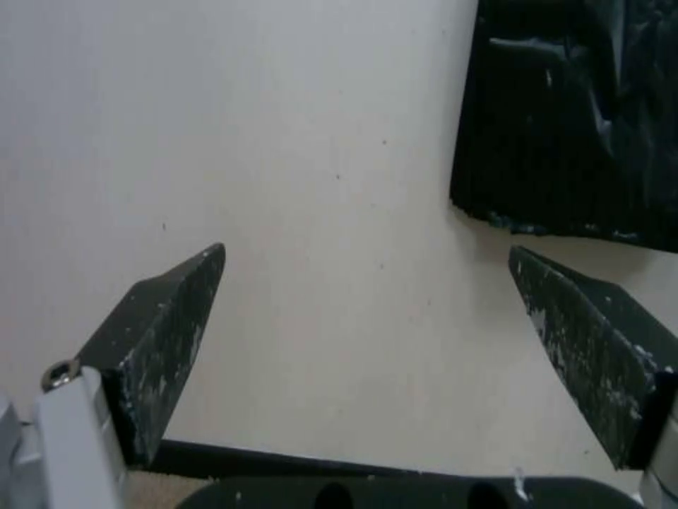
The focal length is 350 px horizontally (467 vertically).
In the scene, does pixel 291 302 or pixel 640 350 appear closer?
pixel 640 350

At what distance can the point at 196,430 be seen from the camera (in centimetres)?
61.1

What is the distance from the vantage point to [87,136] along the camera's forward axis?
491 millimetres

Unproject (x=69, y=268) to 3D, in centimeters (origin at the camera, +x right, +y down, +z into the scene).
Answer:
(-43.1, 1.2, 54.6)

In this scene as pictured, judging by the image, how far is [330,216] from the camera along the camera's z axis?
1.622 feet

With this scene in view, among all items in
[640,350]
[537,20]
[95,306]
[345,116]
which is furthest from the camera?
[95,306]

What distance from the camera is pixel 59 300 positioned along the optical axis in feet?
1.847

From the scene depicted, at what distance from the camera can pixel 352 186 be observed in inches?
18.95

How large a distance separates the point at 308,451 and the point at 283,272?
25.5cm

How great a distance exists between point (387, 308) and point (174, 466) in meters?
0.447

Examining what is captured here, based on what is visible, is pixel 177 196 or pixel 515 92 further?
pixel 177 196

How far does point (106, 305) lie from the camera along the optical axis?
55.7 cm

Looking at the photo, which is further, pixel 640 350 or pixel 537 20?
pixel 537 20

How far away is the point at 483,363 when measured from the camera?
1.770 feet

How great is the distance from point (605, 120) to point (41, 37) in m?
0.714

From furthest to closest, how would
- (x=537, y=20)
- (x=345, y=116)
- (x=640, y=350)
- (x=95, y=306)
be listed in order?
(x=95, y=306) > (x=345, y=116) > (x=537, y=20) > (x=640, y=350)

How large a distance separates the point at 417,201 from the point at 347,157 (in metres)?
0.107

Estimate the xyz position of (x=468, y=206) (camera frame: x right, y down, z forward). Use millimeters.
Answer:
(171, -50, 453)

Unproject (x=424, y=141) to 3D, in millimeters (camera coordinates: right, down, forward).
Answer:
(115, -116, 458)

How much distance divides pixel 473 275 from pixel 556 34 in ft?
0.801

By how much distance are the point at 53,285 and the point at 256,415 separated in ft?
1.208

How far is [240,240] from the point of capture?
20.23 inches

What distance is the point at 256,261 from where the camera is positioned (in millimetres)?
521
